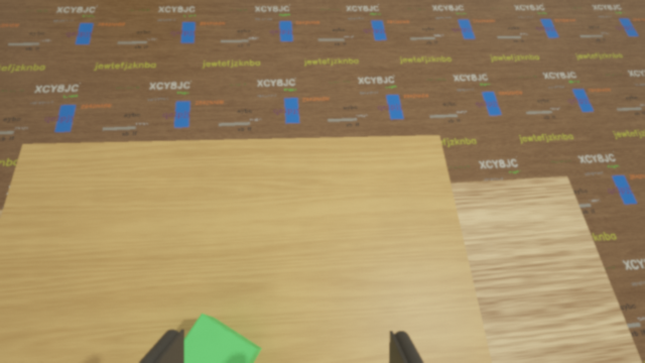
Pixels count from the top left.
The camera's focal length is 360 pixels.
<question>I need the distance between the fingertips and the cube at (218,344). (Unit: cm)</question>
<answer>17.2 centimetres</answer>
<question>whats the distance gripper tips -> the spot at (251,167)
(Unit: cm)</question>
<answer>29.6 centimetres</answer>
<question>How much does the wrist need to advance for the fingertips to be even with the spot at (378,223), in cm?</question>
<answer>25.7 centimetres</answer>
